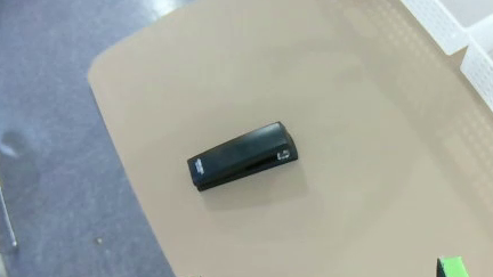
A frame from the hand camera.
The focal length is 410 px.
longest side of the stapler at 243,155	11.5 cm
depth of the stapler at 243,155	43.0 cm
